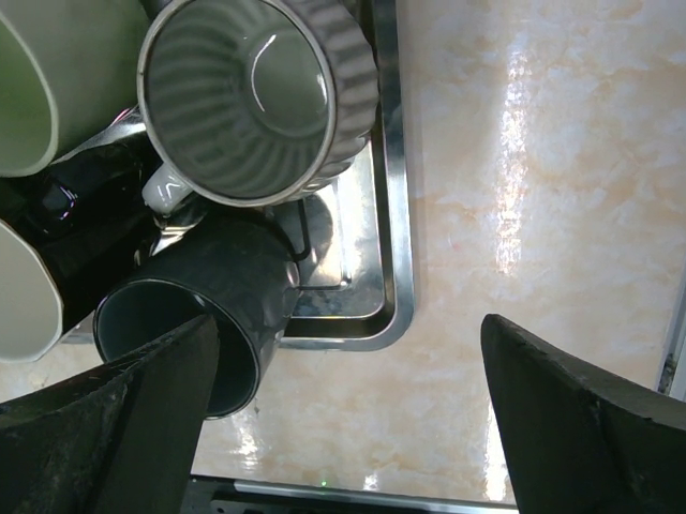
camera to the surface at (x=263, y=175) distance pls
Reply in plain English.
=> That's 9.7 inches.
camera to the surface at (x=367, y=346) distance pls
Reply in plain English.
=> That's 12.2 inches.
camera to the surface at (x=629, y=218) distance pls
Reply in plain English.
=> That's 9.8 inches.
camera to the surface at (x=443, y=202) distance pls
Reply in plain English.
=> That's 10.5 inches.
camera to the surface at (x=55, y=116) distance pls
Reply in plain English.
=> That's 7.2 inches.
